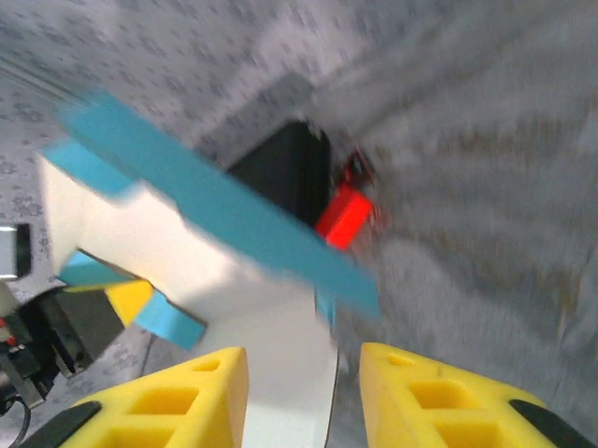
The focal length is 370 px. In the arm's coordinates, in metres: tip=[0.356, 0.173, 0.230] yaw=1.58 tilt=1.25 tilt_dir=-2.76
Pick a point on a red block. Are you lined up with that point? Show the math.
Red block: pixel (348, 212)
Where the gripper would land if lowered straight down: (582, 432)
Offset right in the image ~ -0.120 m
Offset up in the image ~ 0.216 m
Image right, in the arm's axes = (cos(yaw), sin(yaw)) = (cos(1.58), sin(1.58)) = (-0.009, 1.000)
Image up, in the arm's axes = (-sin(yaw), cos(yaw)) = (-1.000, -0.009)
Move = offset right * image right + offset up * image up = -0.120 * (-0.009, 1.000) + 0.216 * (-1.000, -0.009) = (-0.215, -0.122) m
New position = tip + move = (0.356, 0.173) + (-0.215, -0.122) = (0.141, 0.051) m
Length of the move = sqrt((-0.215)**2 + (-0.122)**2) = 0.247 m
Lined up (within 0.02 m)? 0.247 >= 0.02, so no
